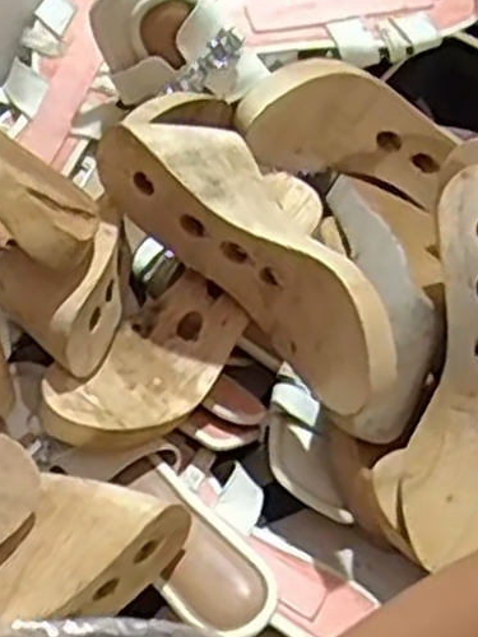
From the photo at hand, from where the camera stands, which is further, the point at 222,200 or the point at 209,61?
the point at 209,61

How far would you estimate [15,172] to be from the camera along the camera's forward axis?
1.769ft

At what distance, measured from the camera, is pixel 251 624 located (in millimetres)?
534

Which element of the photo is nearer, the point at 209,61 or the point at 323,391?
the point at 323,391

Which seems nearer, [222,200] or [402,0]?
[222,200]

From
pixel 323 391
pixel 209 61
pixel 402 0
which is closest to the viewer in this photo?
pixel 323 391

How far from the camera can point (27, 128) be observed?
0.693 m

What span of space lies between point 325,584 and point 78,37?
415mm

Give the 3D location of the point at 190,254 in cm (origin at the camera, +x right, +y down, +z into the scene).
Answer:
(-3.0, -4.0, 60.2)

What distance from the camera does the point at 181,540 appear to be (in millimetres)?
547

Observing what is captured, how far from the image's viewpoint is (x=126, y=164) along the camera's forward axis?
0.587 meters

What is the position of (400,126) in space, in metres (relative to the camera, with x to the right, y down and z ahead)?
(0.113, -0.135, 0.682)

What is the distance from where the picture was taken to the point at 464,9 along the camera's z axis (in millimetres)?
761

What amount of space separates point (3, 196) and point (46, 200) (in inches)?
0.94

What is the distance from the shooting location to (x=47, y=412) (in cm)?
55.5

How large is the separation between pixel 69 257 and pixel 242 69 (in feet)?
0.731

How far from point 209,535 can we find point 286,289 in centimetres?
15.3

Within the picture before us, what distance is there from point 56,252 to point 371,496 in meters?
0.241

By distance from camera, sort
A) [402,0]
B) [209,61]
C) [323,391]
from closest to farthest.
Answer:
1. [323,391]
2. [209,61]
3. [402,0]

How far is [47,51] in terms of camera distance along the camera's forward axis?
0.696 meters

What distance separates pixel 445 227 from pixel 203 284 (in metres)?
0.157

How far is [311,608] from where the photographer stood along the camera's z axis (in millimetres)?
576

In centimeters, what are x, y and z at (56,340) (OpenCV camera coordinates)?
(-10.5, 1.3, 55.5)
